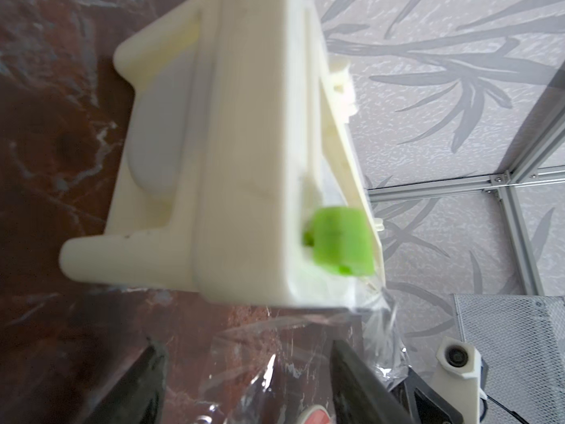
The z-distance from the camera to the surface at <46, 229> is 73 mm.
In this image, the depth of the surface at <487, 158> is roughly 717 mm.
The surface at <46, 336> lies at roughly 72 mm from the camera.
